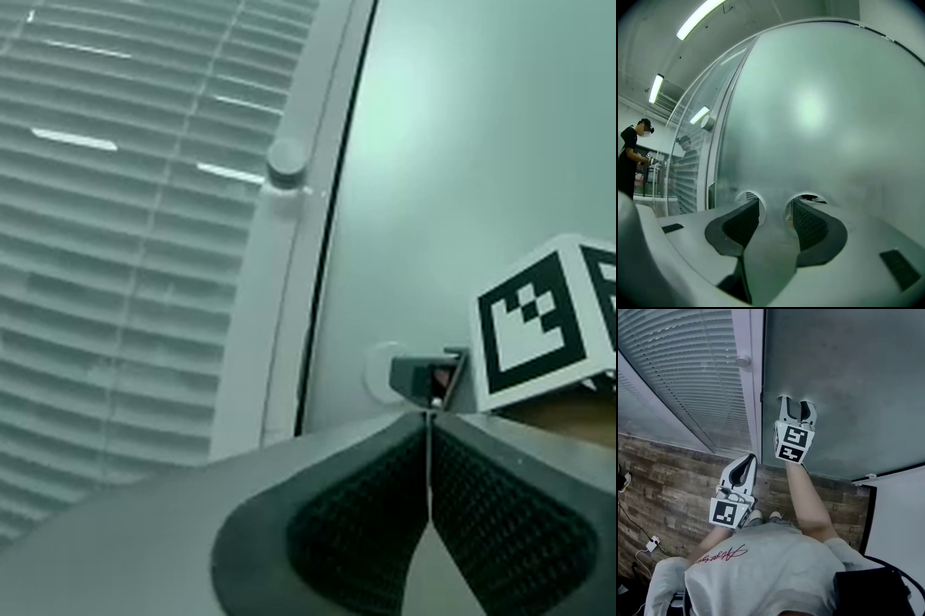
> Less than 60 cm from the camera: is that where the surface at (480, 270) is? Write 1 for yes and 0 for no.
1
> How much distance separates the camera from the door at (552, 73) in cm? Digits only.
35.0
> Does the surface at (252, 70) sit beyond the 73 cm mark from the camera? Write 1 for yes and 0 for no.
0
